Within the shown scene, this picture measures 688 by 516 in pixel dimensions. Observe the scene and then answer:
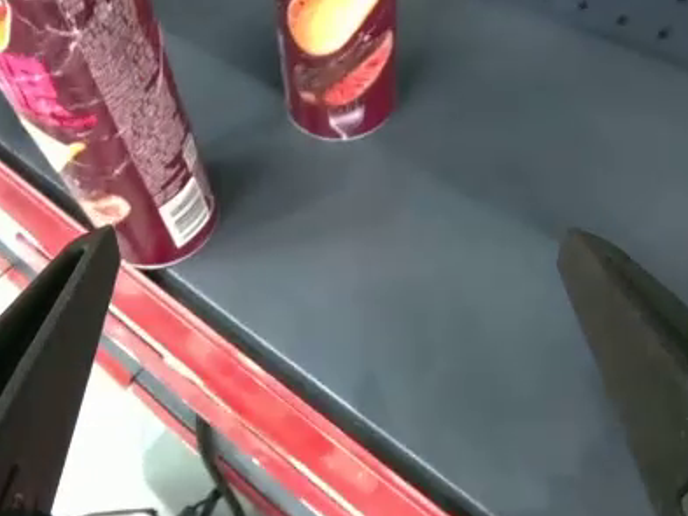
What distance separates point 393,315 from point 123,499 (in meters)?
1.023

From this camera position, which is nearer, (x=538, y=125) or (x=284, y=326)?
(x=284, y=326)

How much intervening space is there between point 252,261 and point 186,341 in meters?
0.053

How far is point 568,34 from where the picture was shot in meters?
0.378

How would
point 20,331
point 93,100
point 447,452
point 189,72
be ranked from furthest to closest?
1. point 189,72
2. point 447,452
3. point 93,100
4. point 20,331

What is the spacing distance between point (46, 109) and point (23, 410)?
14.0 centimetres

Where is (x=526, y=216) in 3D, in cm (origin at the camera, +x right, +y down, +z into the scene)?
(9.2, -2.1, 30.4)

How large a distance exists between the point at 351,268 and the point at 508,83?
0.160 meters

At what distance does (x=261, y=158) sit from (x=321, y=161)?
3.4 cm

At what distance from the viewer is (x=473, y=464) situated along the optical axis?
0.779 feet

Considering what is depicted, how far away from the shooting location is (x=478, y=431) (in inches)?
9.64

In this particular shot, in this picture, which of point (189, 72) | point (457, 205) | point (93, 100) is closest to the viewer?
point (93, 100)

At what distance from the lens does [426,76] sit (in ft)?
1.177

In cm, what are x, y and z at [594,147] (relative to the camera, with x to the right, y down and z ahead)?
(13.5, -6.0, 32.9)

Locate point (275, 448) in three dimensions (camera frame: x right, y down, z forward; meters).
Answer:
(-0.034, 0.092, 0.273)

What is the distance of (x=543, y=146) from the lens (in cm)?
32.9

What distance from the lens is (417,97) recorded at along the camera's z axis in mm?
349

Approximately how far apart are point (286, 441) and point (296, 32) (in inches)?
7.63

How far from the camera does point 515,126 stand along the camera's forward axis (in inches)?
13.28

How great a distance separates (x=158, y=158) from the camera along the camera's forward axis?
0.728 feet

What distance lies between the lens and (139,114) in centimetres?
20.2

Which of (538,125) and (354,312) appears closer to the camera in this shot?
(354,312)
